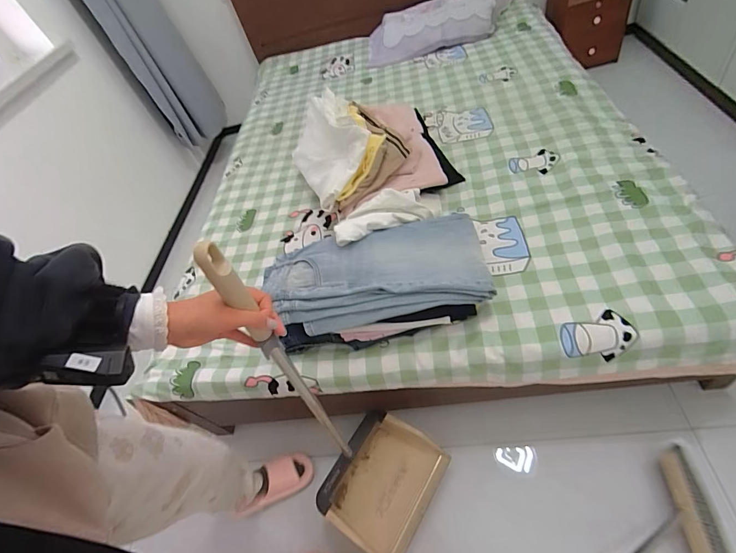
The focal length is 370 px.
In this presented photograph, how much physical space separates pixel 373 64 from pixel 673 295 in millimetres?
1831

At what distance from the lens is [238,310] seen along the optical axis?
41.2 cm

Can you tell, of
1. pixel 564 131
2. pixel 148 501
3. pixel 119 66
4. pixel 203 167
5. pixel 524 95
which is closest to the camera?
pixel 148 501

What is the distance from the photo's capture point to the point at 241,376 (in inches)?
36.45

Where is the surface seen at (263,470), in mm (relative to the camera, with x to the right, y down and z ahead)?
(-305, 569, 1104)

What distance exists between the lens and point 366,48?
6.701ft

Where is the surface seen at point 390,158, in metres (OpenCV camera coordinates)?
(0.067, -0.355, 1.115)

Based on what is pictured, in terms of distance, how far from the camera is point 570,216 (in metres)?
0.990

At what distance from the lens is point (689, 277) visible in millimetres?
788

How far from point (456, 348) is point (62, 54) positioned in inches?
73.28

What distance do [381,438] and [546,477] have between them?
47.8 centimetres

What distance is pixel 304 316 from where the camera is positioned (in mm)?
818

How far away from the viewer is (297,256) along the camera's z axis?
91.3 cm

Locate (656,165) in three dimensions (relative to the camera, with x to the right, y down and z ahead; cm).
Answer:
(82.1, -31.5, 104.1)

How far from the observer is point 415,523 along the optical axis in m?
0.913

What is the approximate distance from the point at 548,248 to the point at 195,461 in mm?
905

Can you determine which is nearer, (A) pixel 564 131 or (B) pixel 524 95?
(A) pixel 564 131

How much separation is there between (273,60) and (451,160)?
1.505m

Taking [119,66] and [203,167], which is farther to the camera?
[203,167]

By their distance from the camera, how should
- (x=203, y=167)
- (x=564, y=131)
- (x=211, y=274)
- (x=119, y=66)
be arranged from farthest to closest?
(x=203, y=167) > (x=119, y=66) > (x=564, y=131) > (x=211, y=274)

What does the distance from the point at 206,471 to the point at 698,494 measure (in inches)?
42.89

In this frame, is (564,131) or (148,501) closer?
(148,501)

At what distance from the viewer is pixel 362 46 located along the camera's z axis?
206.0 centimetres
